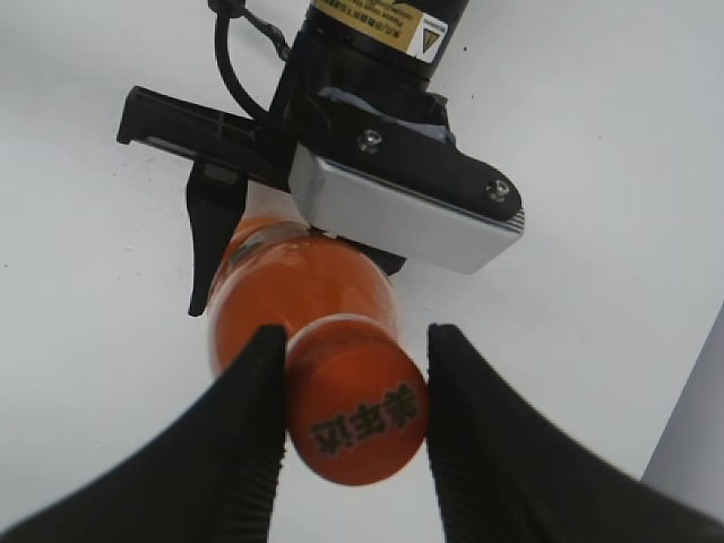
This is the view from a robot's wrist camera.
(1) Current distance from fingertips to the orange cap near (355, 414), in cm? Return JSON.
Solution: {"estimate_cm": 1.4}
